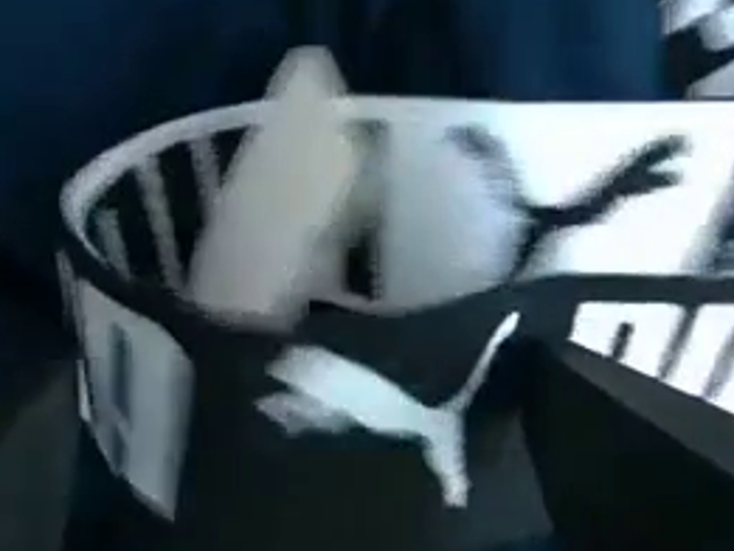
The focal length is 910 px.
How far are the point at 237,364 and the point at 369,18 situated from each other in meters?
0.062

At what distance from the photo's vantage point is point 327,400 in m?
0.099

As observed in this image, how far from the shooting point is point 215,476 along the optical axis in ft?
0.335

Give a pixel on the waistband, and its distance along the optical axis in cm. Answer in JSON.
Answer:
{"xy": [471, 212], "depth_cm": 11.5}

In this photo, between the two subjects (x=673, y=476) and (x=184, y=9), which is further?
(x=184, y=9)

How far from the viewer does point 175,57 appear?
0.449ft

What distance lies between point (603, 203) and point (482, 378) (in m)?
0.030

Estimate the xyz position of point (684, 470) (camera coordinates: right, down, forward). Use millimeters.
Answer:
(25, 16, 79)

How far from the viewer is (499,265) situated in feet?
0.383

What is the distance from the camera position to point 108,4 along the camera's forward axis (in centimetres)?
13.4

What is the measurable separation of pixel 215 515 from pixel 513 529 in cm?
3.6

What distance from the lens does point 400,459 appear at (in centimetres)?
10.4

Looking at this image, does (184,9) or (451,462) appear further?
(184,9)

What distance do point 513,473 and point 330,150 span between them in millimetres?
44

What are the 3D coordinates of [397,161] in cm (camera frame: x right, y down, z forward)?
(0.3, -1.4, 11.3)

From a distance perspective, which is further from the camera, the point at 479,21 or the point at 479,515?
the point at 479,21

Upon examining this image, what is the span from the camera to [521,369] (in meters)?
0.107

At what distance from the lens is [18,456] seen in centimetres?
8.0
